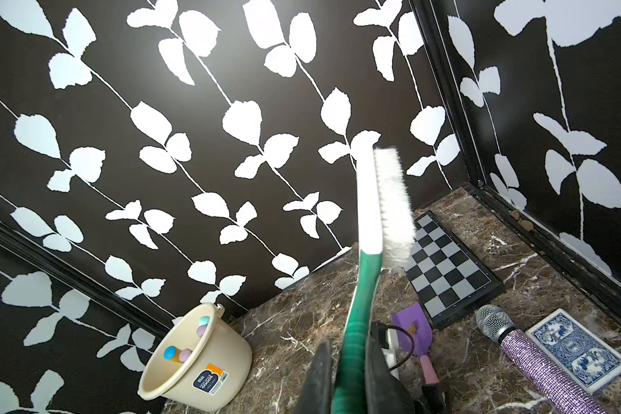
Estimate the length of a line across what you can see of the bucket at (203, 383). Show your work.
Physical size ≈ 24.7 cm
Opposite edges: (164, 337), (234, 396)
Apparent size = √((234 - 164)² + (396 - 337)²) = 92 px
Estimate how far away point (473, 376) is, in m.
0.403
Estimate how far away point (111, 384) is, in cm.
73.9
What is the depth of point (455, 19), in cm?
47.9
